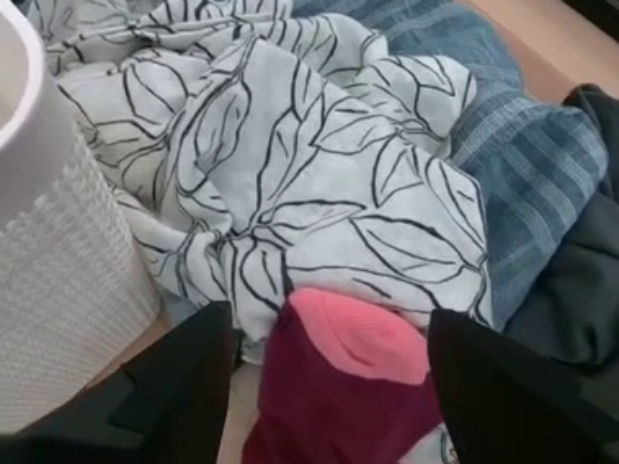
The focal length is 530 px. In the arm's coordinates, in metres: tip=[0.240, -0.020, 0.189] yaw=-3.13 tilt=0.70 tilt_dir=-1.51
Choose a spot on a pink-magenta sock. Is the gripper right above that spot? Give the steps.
Pink-magenta sock: pixel (348, 371)
Where the gripper would land: (324, 369)
Gap right in the picture: about 0.009 m
Gap up in the picture: about 0.000 m
Picture right, in the arm's axes = (cos(yaw), sin(yaw)) = (cos(-3.13), sin(-3.13)) = (-1.000, -0.012)
Picture up, in the arm's axes = (-sin(yaw), cos(yaw)) = (0.012, -1.000)
Move = gap right * picture right + gap up * picture up = 0.009 * (-1.000, -0.012) + 0.000 * (0.012, -1.000) = (-0.009, 0.000) m
New position = tip + move = (0.240, -0.020) + (-0.009, 0.000) = (0.231, -0.020) m
Length of the move = sqrt((-0.009)^2 + 0.000^2) = 0.009 m
Lined up (within 0.02 m)? 0.009 < 0.02, so yes
